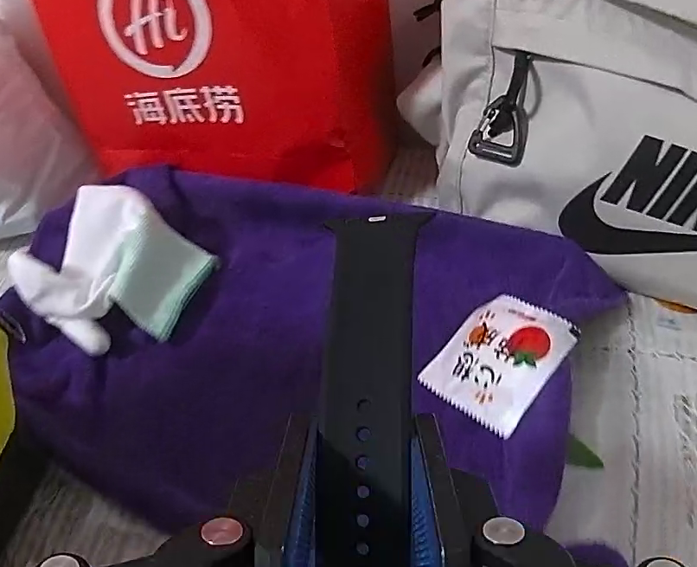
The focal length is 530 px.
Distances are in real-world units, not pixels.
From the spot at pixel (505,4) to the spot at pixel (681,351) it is 22 cm.
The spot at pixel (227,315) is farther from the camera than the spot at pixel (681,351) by 6 cm.
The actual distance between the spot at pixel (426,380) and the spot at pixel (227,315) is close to 13 cm.
